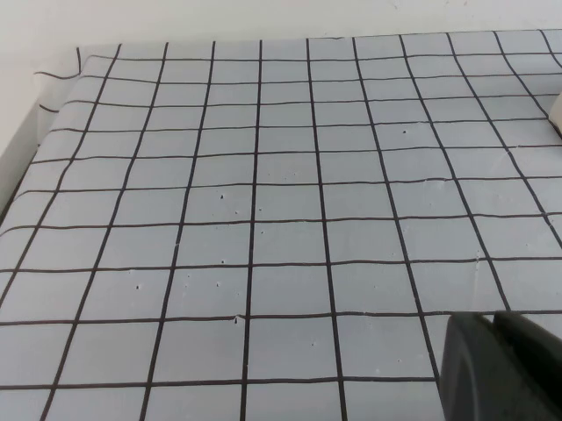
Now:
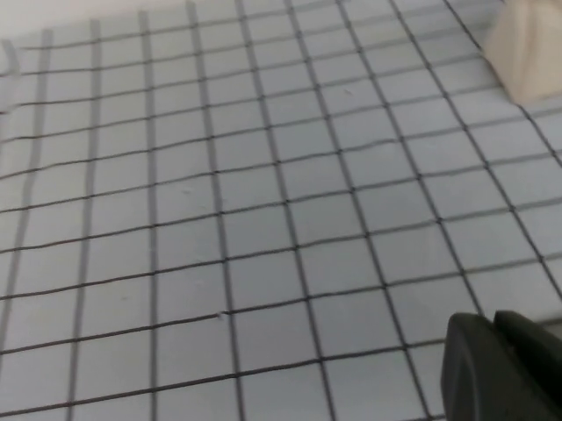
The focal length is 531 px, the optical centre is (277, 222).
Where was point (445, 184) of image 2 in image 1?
[499, 226]
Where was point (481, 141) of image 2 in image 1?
[541, 192]
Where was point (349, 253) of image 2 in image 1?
[386, 278]
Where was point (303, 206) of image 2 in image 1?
[340, 225]
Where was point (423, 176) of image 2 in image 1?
[474, 215]
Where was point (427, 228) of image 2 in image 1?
[473, 263]
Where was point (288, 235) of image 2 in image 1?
[323, 251]
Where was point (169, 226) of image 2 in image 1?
[197, 226]
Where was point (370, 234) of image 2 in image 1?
[410, 262]
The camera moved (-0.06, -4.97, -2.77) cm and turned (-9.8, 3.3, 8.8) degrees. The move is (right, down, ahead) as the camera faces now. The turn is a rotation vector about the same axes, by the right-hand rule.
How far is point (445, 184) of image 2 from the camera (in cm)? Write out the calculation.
Match in image 1: (499, 226)
Lens distortion: small
With the camera's turn undone = (499, 226) rotated by (9.8, -3.3, -8.8) degrees = (459, 104)
Disparity in y = 104 - 184 = -80 px
Pixels from centre = 104 - 222 = -118 px
Depth = (focal length × move down - pixels from centre × move ahead) / disparity = (531 × (-4.97) - (-118) × (-2.77)) / (-80) = (-2639.07 - 326.86) / (-80) = -2965.93 / (-80) = 37.1 cm
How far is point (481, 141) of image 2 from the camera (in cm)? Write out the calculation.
Match in image 1: (541, 192)
Lens distortion: small
With the camera's turn undone = (541, 192) rotated by (9.8, -3.3, -8.8) degrees = (497, 63)
Disparity in y = 63 - 141 = -78 px
Pixels from centre = 63 - 222 = -159 px
Depth = (focal length × move down - pixels from centre × move ahead) / disparity = (531 × (-4.97) - (-159) × (-2.77)) / (-78) = (-2639.07 - 440.43) / (-78) = -3079.5 / (-78) = 39.5 cm
